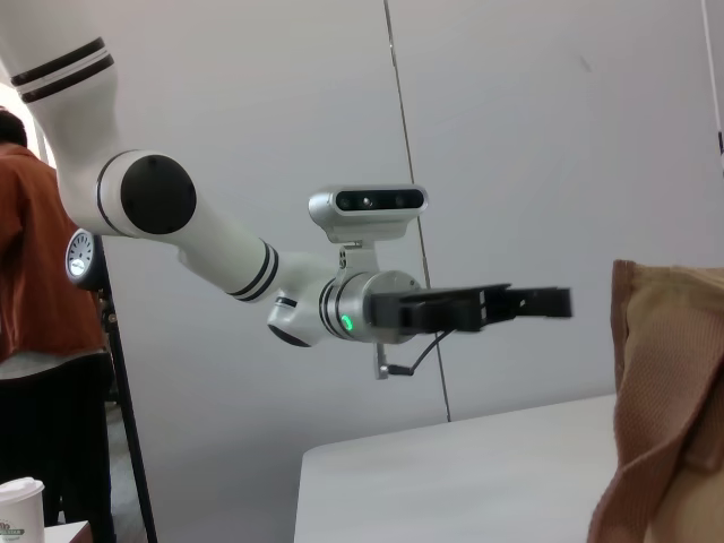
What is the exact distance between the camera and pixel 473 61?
875mm

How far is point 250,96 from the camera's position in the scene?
0.858 m

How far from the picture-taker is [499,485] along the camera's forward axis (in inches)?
25.81

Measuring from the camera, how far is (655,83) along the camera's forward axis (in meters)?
0.892

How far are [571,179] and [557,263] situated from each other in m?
0.110

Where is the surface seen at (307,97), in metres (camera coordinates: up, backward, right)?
(0.220, -0.863, -0.079)

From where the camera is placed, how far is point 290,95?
2.827ft

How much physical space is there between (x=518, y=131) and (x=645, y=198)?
190 millimetres

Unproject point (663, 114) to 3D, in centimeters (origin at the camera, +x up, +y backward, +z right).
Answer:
(20.5, -89.6, 38.1)

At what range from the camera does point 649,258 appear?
0.909 m

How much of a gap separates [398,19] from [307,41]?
0.118 m

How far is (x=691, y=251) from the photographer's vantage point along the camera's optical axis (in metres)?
0.912

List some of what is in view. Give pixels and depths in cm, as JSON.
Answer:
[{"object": "paper cup", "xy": [18, 505], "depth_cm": 112.8}]

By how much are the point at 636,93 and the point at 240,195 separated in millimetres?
525

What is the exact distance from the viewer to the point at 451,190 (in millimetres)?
885
